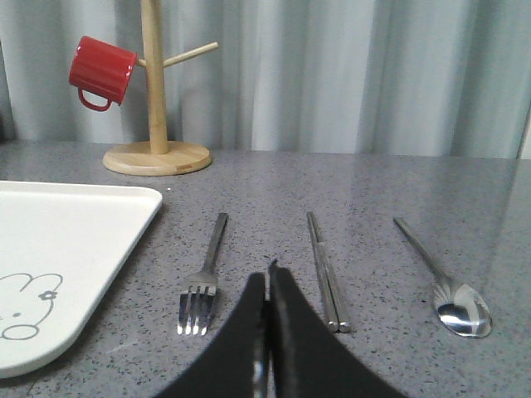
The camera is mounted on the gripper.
1. The fork: how far in front of the fingers, along the direction the hand points? (Unit: millimetres)
Roughly 136 millimeters.
2. how do i move the hand so it points straight at the spoon, left/right and up/down
(Unit: millimetres)
Right 134 millimeters / down 108 millimeters.
3. would 89 millimeters of forward travel leave the gripper short of the spoon
Yes.
4. How far does the hand need to go straight ahead to be even with the white plate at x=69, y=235? (Unit: millimetres)
Roughly 230 millimeters.
5. Gripper needs to face the fork. What's the shift across and up/down? (Unit: millimetres)
Left 49 millimeters / down 99 millimeters.
